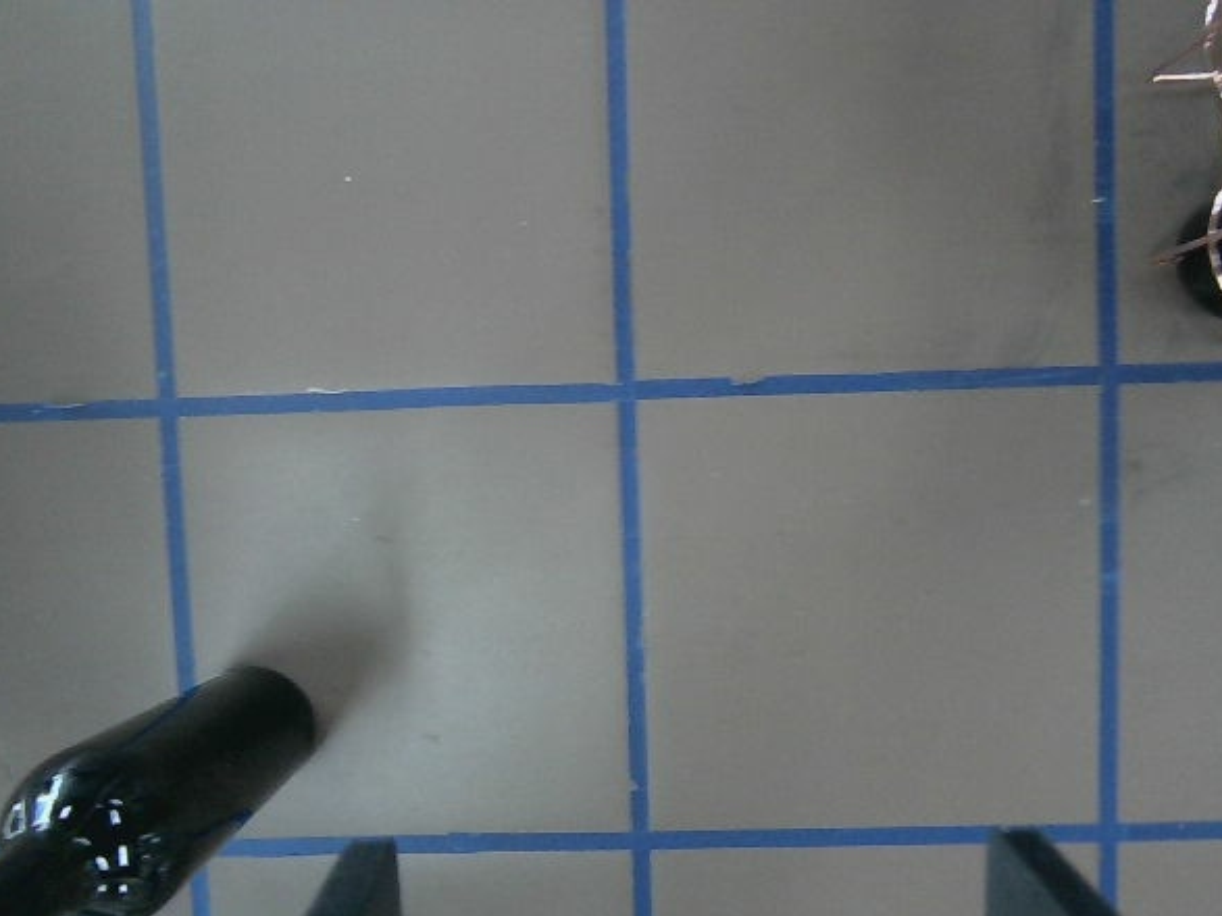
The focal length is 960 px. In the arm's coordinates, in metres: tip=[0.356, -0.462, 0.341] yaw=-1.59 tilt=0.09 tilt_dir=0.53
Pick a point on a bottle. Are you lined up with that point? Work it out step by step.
Bottle: at (107, 827)
Going straight down, the gripper lands at: (672, 601)
Gap right in the image: about -0.205 m
Gap up in the image: about -0.059 m
Image right, in the arm's axes = (cos(yaw), sin(yaw)) = (cos(-1.59), sin(-1.59)) = (-0.019, -1.000)
Image up, in the arm's axes = (-sin(yaw), cos(yaw)) = (1.000, -0.019)
Move = gap right * image right + gap up * image up = -0.205 * (-0.019, -1.000) + (-0.059) * (1.000, -0.019) = (-0.055, 0.206) m
Target = tip + move = (0.356, -0.462) + (-0.055, 0.206) = (0.301, -0.256) m
Distance to move = sqrt((-0.055)^2 + 0.206^2) = 0.213 m
Lined up (within 0.02 m)? 0.213 >= 0.02, so no
